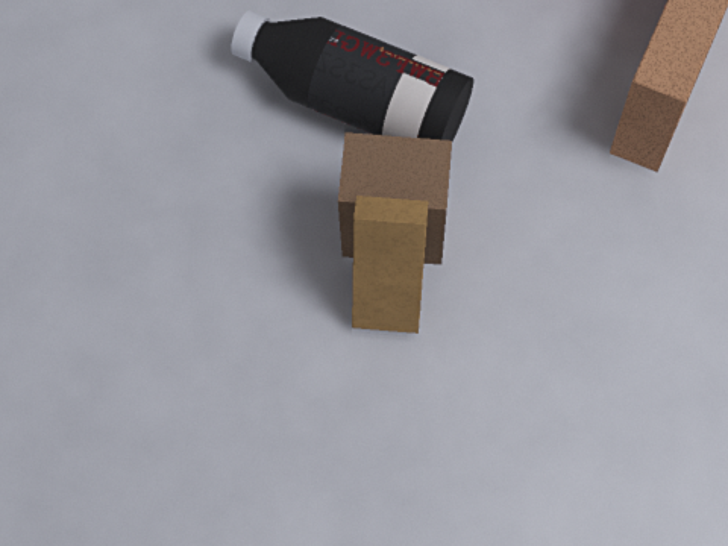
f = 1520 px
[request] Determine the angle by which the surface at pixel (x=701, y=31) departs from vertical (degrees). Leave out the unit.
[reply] 90
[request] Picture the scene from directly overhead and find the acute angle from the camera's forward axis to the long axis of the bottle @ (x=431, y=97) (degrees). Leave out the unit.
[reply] 63
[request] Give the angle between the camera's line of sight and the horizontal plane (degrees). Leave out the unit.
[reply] 69
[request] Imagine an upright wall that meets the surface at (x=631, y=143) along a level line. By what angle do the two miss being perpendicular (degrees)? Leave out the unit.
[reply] 90
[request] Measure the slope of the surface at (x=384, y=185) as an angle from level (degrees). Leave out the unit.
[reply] 0
